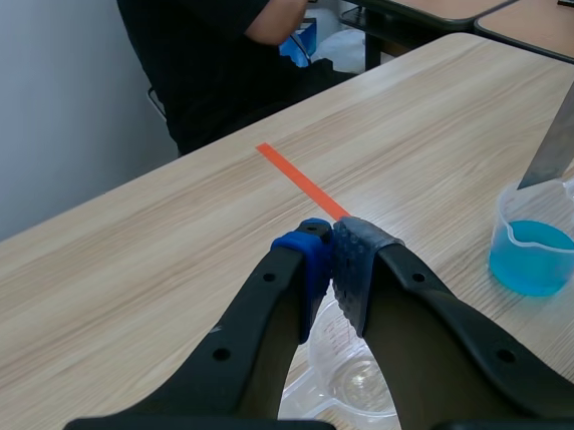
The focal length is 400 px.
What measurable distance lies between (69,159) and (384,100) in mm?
692

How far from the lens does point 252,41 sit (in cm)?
87.1

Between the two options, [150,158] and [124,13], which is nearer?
[124,13]

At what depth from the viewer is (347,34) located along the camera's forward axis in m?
2.366

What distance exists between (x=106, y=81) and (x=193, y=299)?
2.489ft

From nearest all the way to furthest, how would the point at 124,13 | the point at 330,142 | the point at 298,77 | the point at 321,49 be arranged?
the point at 330,142 < the point at 124,13 < the point at 298,77 < the point at 321,49

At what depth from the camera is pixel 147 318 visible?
0.427 m

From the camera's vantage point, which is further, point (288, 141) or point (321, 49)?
point (321, 49)

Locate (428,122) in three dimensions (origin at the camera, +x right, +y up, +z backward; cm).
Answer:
(22.1, 14.4, -60.6)

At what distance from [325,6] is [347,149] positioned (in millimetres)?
2143

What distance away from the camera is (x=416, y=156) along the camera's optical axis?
0.553 meters

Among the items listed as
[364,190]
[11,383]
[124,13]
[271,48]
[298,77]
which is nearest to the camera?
[11,383]

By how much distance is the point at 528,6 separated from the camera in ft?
2.839

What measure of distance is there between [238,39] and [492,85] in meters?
0.517

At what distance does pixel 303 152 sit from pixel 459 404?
54.5cm

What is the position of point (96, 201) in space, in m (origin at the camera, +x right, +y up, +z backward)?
(-0.276, 0.019, -0.580)

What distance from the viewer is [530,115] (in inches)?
23.01

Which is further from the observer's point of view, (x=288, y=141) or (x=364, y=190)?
(x=288, y=141)

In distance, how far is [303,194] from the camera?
0.529 meters

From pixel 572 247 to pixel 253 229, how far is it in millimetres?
344

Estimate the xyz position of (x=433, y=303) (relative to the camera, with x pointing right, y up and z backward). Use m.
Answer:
(0.027, -0.016, -0.072)

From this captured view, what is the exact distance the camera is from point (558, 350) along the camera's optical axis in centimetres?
34.0

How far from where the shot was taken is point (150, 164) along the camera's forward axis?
3.779ft
